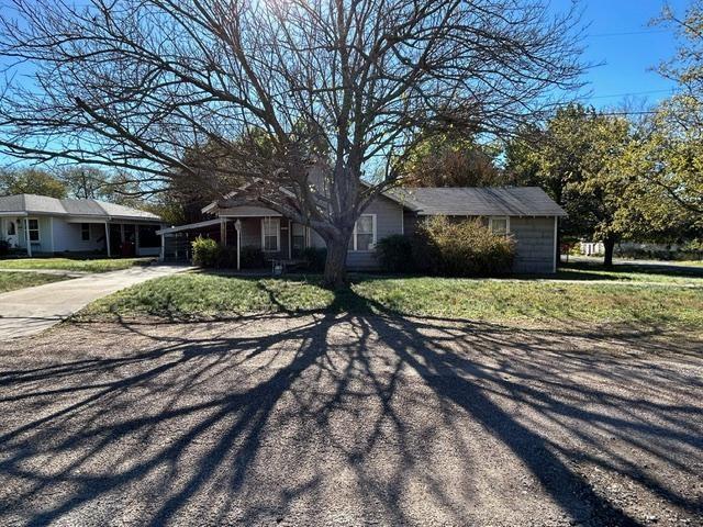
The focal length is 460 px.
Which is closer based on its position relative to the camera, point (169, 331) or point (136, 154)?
point (169, 331)

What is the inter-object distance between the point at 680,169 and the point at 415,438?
11495 millimetres

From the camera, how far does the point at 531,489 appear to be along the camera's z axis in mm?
2855

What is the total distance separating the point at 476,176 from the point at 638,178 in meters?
19.4

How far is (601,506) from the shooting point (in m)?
2.66

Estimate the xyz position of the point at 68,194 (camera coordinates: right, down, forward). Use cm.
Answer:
(-3174, -770, 5116)

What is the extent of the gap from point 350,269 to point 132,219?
1942 cm

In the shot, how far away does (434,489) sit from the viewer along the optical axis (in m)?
2.85

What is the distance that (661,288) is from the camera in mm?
12539

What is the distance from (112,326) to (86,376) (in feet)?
10.5

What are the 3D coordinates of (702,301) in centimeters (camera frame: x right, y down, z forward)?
(792, 86, 1029)

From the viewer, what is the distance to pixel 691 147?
1124 cm

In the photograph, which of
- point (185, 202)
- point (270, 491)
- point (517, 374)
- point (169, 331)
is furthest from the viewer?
point (185, 202)

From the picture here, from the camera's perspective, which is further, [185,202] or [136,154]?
[185,202]

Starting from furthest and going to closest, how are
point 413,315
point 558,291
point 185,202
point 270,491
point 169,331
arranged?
point 185,202 > point 558,291 > point 413,315 > point 169,331 > point 270,491

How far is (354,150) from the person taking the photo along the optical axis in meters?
11.1

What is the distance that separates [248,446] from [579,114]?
32.4 feet

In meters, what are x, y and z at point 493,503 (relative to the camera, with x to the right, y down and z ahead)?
(0.84, 1.42, 2.69)

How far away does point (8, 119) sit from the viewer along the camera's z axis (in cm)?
852

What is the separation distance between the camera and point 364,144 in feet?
37.4

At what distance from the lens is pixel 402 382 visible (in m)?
5.00

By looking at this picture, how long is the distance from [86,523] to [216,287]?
9.63 metres

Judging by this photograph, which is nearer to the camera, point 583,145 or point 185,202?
point 583,145
